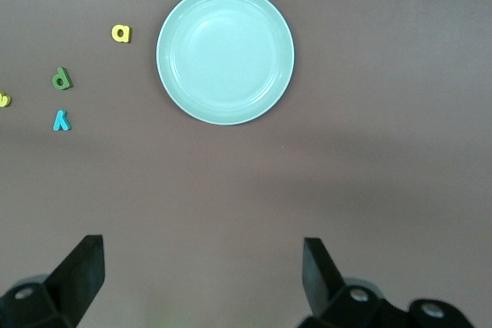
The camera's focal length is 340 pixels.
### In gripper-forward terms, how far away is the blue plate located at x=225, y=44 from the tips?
35.9 cm

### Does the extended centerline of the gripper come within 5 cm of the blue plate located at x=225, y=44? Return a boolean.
false

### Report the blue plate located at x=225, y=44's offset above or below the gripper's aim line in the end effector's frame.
up: 13.1 cm

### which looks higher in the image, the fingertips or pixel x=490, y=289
the fingertips

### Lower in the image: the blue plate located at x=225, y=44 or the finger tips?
the finger tips

